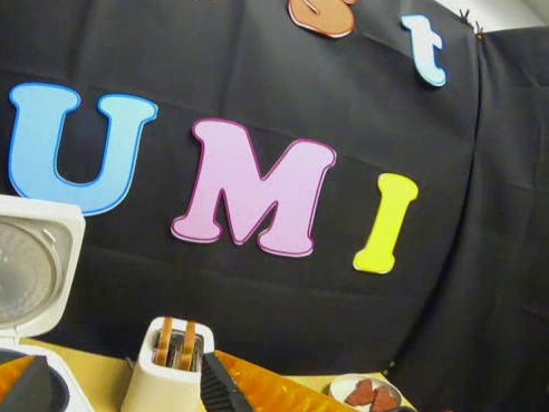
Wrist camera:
Quick one: depth of the point at (x=232, y=271) in centimetres? 80.5 centimetres.
From the camera's point of view, is the point at (x=381, y=160) or the point at (x=8, y=402) farther away? The point at (x=381, y=160).
So how far away from us is the point at (x=76, y=372) in this picture in centimetres? 58.3 centimetres.
